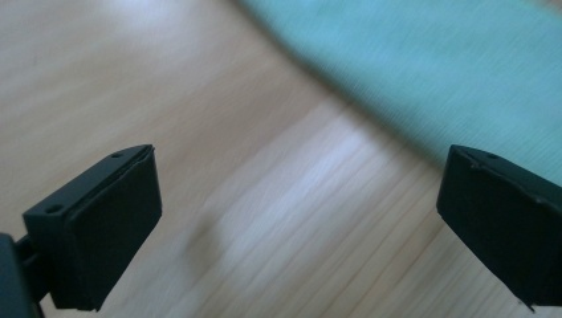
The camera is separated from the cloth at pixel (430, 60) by 14 centimeters.
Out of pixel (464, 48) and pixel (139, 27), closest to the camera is pixel (464, 48).
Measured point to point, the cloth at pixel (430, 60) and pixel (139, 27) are 17 centimeters apart.
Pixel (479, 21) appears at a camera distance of 15 centimeters.
